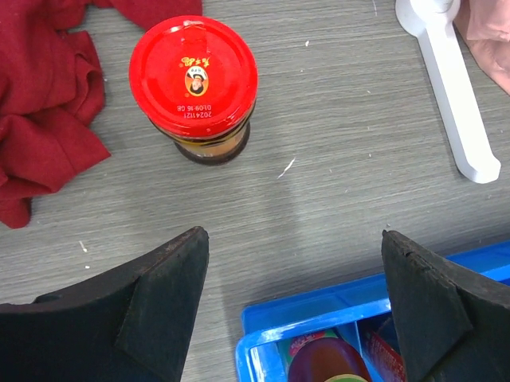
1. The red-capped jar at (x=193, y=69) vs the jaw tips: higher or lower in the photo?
higher
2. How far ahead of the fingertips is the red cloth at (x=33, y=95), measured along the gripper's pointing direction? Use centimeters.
13.1cm
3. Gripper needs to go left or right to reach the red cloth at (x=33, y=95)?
left
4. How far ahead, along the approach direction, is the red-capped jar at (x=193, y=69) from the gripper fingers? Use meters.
0.081m
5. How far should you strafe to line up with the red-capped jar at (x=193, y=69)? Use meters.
left 0.053m
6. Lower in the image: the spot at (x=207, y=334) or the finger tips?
the spot at (x=207, y=334)
